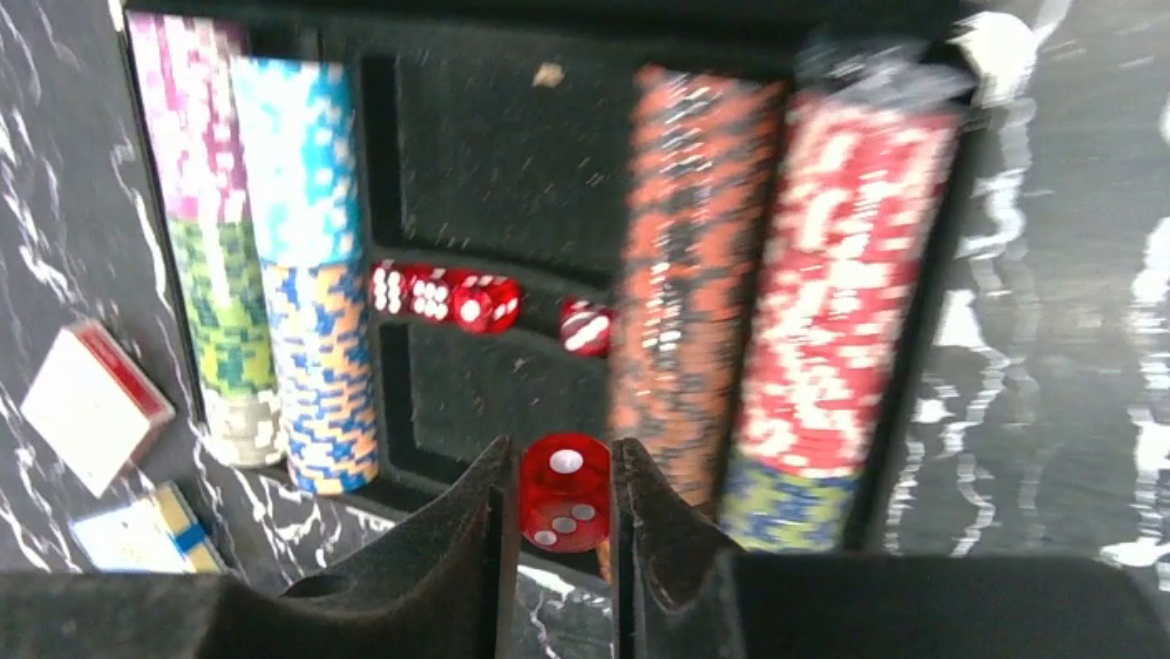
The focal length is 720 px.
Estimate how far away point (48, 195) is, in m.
0.361
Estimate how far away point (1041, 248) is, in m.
0.209
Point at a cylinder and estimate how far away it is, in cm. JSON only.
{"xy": [183, 45], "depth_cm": 23.9}
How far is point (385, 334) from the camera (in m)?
0.284
